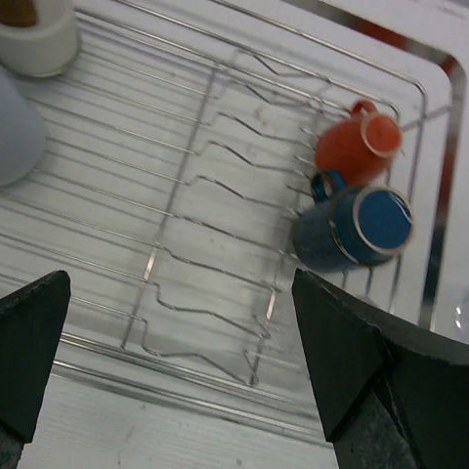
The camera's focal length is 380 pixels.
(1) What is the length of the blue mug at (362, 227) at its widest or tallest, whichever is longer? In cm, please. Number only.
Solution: 9.4
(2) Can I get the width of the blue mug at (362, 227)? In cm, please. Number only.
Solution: 5.7
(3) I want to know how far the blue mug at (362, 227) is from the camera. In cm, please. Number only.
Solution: 25.7
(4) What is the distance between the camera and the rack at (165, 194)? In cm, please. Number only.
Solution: 35.1
